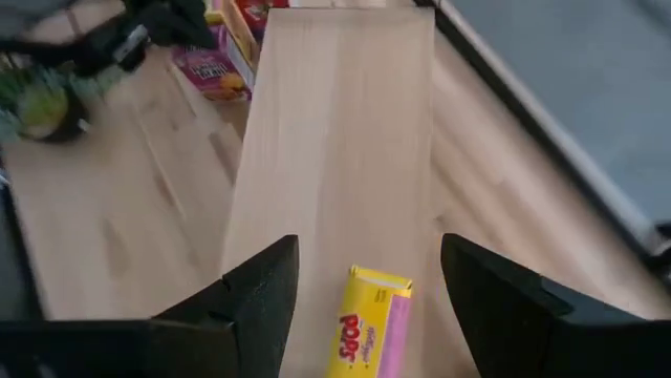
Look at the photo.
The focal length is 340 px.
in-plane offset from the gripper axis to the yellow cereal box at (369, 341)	0.4 cm to the right, 8.6 cm down.
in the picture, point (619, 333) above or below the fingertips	Below.
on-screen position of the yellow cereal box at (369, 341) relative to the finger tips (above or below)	Below.
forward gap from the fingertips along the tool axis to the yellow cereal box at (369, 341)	4.8 cm.
